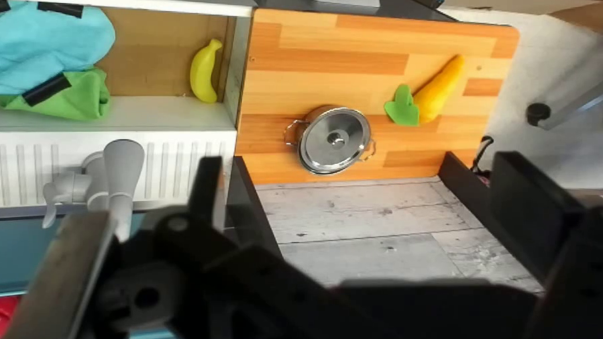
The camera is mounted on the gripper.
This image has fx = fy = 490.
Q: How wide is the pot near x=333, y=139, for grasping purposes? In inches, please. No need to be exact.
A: Around 4 inches.
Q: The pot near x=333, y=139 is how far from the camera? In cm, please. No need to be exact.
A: Around 68 centimeters.
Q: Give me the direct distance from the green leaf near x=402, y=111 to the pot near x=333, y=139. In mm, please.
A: Around 119 millimeters.
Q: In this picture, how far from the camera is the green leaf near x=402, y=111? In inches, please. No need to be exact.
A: Around 28 inches.
